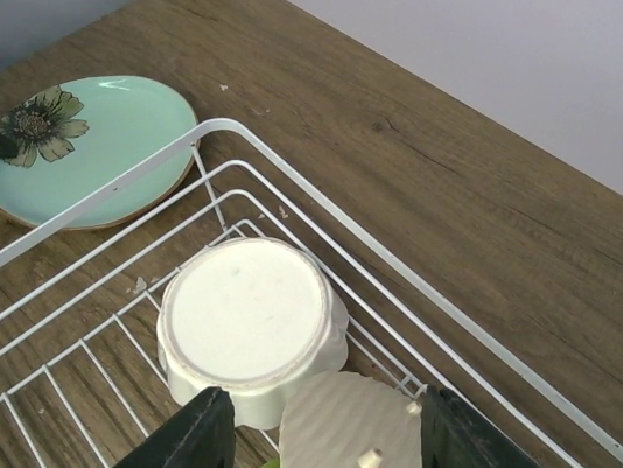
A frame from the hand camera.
the point at [611, 15] camera distance:
34.6 centimeters
camera-to-point at [599, 13] distance:
35.2 centimeters
the point at [357, 13] camera range:
53.0 centimeters
